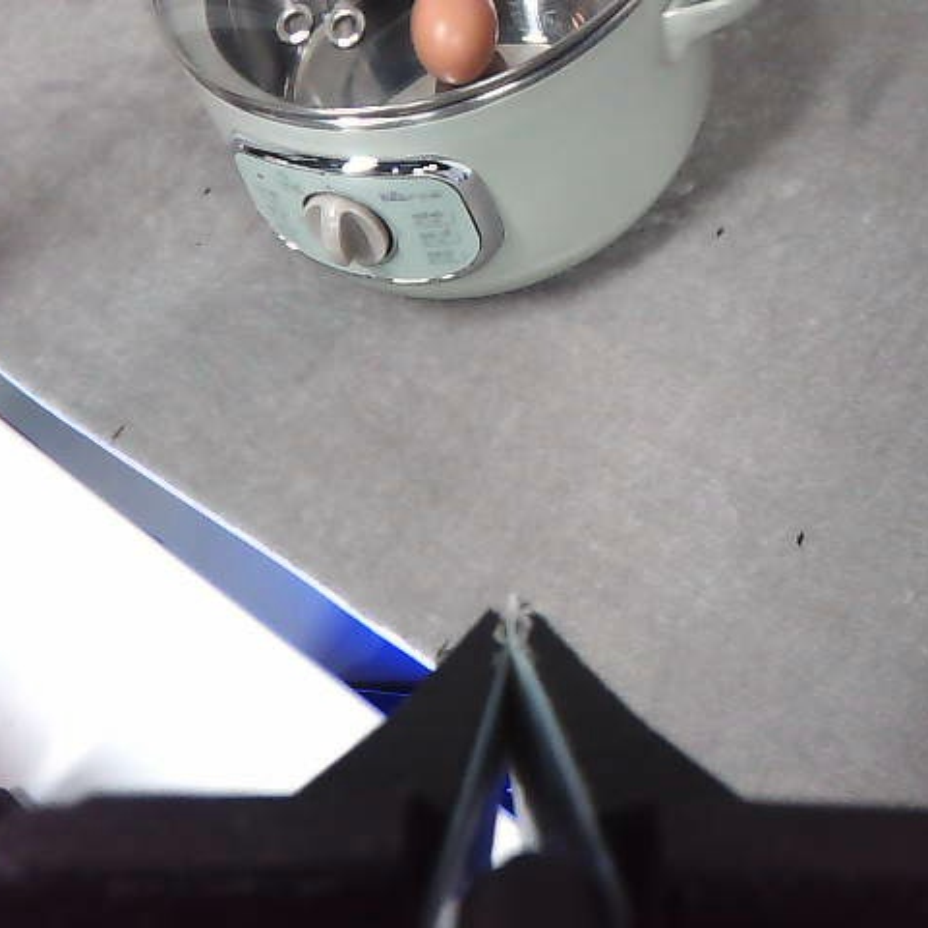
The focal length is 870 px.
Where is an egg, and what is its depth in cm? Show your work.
Location: (451, 29)
Edge pixels: (414, 42), (495, 42)
Size in pixels = 495 − 414 = 81 px
Physical size ≈ 3.9 cm
Distance = focal length × physical size ÷ size in pixels = 870 × 3.9 ÷ 81 = 41.9 cm
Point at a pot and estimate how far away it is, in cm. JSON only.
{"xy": [416, 184], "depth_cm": 34.4}
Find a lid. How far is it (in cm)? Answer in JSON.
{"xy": [325, 62], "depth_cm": 45.5}
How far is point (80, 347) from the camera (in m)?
0.48
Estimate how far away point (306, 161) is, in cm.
34.9
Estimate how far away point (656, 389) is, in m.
0.41
